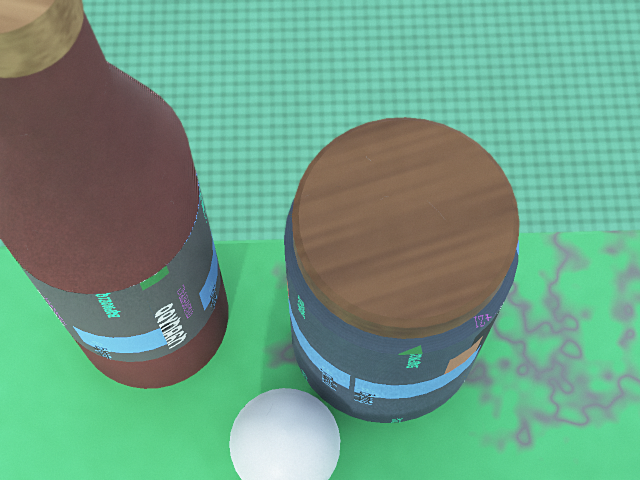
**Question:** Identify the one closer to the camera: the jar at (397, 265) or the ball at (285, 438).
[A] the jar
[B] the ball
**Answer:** [A]

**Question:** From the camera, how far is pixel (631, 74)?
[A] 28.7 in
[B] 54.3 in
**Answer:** [B]

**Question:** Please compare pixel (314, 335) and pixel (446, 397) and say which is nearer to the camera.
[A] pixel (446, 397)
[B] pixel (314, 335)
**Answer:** [B]

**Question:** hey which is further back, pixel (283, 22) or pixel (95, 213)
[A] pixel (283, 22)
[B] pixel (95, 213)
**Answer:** [A]

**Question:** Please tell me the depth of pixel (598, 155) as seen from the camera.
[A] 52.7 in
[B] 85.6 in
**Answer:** [A]

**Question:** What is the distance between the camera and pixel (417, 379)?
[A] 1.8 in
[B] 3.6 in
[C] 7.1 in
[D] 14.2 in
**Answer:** [D]

